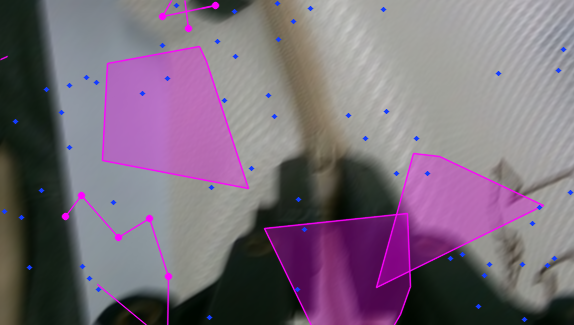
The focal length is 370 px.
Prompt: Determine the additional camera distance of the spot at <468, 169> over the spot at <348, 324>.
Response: About 5.6 centimeters

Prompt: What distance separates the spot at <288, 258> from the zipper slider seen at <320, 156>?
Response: About 3.7 centimeters

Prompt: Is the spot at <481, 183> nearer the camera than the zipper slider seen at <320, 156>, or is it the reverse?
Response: The zipper slider seen at <320, 156>

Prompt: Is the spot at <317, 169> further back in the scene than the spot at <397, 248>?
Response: Yep

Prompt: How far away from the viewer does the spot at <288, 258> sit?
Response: About 6.7 centimeters

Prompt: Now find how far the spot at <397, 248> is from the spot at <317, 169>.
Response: About 3.1 centimeters

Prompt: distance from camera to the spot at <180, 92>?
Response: About 15.9 centimeters

